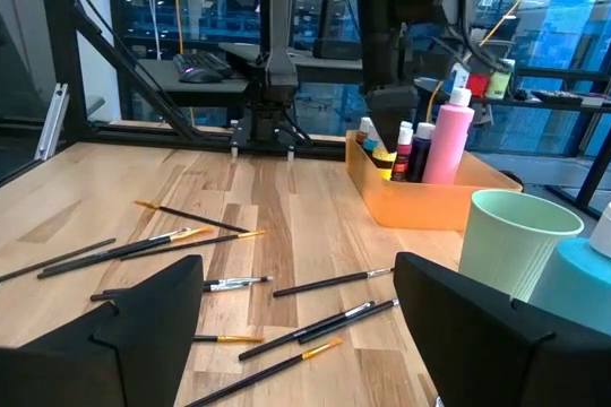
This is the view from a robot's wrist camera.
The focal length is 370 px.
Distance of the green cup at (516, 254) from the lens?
Looks like 0.287 m.
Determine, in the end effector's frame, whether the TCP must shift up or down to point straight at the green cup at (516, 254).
The gripper should go down.
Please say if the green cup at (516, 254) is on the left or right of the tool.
The answer is right.
